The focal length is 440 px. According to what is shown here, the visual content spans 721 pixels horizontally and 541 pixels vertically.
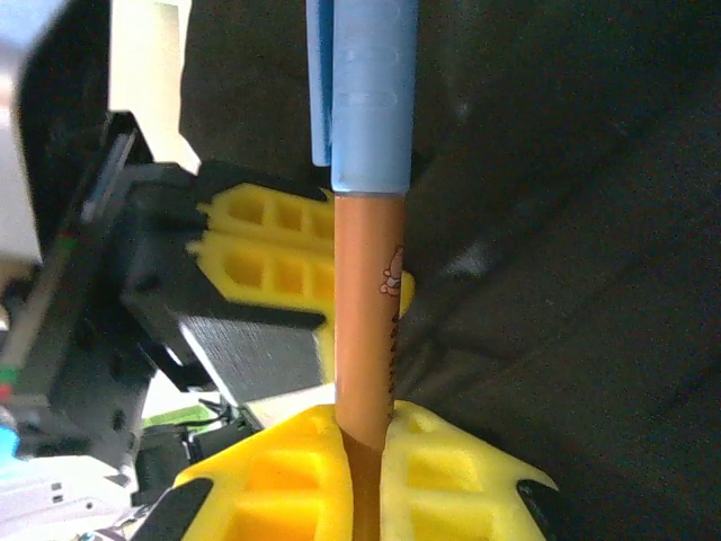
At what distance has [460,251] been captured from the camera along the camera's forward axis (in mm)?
138

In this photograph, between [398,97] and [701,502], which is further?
[701,502]

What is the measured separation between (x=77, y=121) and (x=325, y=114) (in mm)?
57

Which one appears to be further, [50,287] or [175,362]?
[175,362]

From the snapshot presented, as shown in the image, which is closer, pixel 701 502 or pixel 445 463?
pixel 445 463

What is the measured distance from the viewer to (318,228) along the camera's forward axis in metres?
0.130

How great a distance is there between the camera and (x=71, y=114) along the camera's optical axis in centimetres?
8.8

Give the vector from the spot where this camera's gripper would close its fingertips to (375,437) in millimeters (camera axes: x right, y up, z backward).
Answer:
(2, 4, 16)

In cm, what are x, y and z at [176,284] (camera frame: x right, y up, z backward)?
(-4.2, -0.4, -10.3)

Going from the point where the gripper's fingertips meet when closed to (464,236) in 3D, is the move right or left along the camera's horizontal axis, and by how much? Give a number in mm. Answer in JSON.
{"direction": "right", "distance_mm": 31}

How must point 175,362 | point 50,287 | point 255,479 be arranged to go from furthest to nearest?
point 175,362 > point 50,287 > point 255,479

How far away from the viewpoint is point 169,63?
0.636m

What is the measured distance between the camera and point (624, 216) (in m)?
0.108

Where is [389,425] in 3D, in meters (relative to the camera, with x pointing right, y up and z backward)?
(0.006, -0.029, -0.081)

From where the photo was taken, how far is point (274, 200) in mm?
129

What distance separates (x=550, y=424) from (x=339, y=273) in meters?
0.095

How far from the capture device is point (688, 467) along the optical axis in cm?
10.4

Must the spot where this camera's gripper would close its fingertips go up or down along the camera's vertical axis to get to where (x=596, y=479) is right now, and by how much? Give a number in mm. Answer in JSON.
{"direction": "down", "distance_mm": 25}

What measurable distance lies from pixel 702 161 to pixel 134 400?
5.74 inches

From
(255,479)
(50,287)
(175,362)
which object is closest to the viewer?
(255,479)

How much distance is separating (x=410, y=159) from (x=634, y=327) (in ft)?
0.258

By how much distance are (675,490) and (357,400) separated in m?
0.090

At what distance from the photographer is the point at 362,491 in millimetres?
78

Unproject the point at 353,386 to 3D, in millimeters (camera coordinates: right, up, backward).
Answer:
(-1, -20, -76)

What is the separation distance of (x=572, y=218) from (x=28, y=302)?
0.134 m

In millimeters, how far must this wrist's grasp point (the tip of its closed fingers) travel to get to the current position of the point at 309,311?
32

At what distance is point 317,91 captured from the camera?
7.5 centimetres
